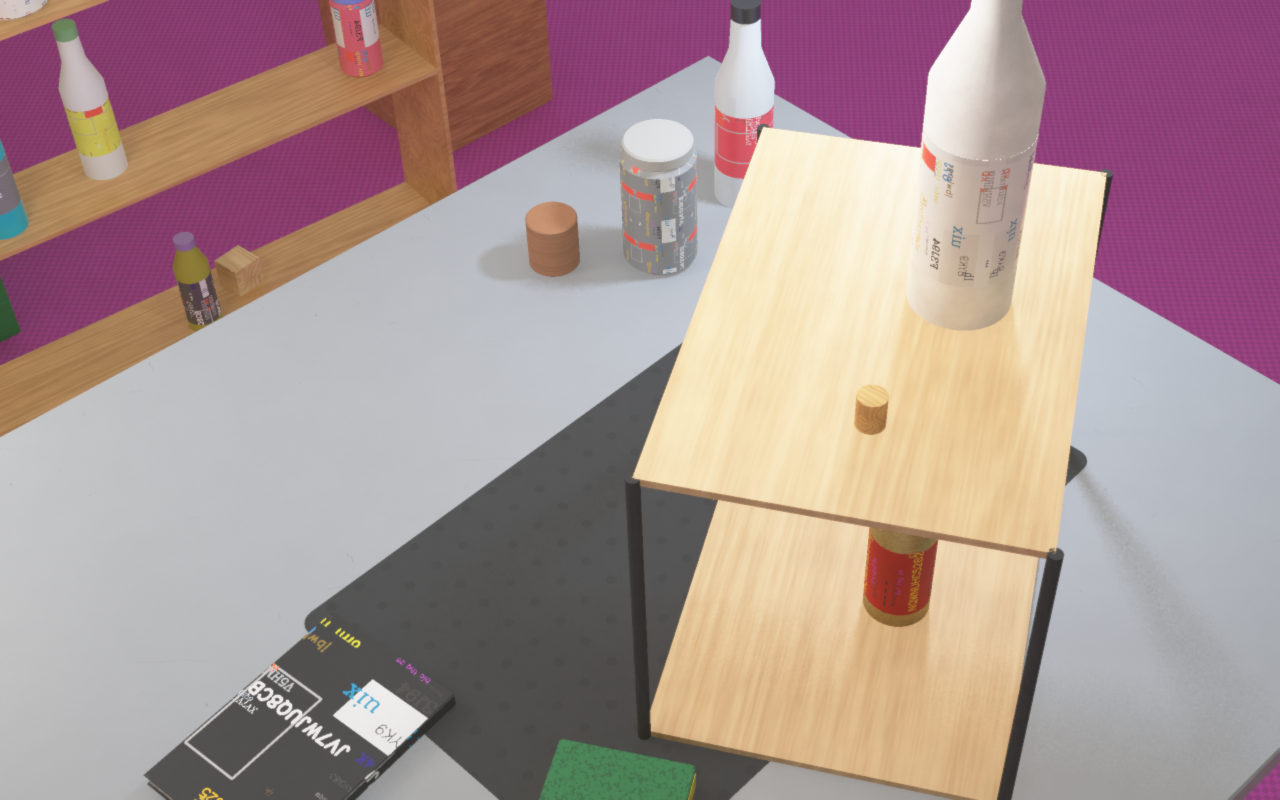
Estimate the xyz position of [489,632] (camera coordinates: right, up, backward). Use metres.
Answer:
(-0.124, -0.191, -1.429)

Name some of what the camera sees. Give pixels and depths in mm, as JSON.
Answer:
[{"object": "cylinder", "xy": [871, 409], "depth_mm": 1154}, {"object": "bottle", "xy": [740, 100], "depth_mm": 1726}]

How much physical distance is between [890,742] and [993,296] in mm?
357

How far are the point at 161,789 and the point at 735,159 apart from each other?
84.7cm

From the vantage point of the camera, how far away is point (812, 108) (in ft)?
11.65

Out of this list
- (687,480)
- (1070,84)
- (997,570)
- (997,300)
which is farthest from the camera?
(1070,84)

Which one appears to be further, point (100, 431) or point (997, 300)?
point (100, 431)

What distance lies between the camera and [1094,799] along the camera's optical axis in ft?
4.26

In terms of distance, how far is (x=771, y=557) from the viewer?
4.819 feet

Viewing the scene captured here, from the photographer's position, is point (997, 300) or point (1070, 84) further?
point (1070, 84)

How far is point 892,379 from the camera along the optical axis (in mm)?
1209

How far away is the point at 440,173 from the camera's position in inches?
108.84

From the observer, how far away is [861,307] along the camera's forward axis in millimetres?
1264

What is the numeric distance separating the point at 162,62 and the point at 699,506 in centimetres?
260.5

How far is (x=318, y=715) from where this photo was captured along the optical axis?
1.36 meters

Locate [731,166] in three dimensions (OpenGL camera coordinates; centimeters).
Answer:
(9.4, 24.0, -178.6)

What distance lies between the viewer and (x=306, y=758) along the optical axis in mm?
1330

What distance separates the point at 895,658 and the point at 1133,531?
25.7 centimetres
